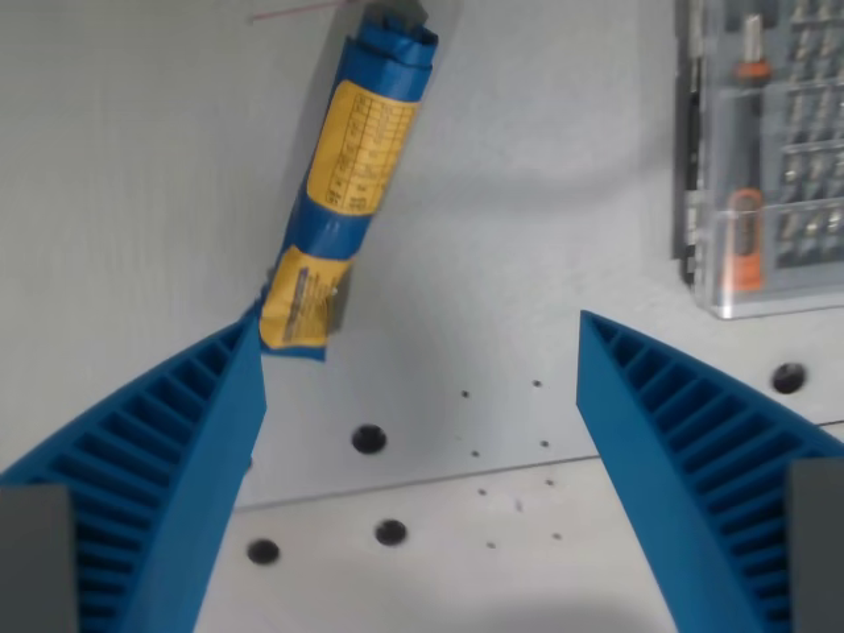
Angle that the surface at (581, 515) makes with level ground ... 0 degrees
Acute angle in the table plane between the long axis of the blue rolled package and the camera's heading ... 24 degrees
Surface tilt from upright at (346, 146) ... 69 degrees
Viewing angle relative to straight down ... 26 degrees
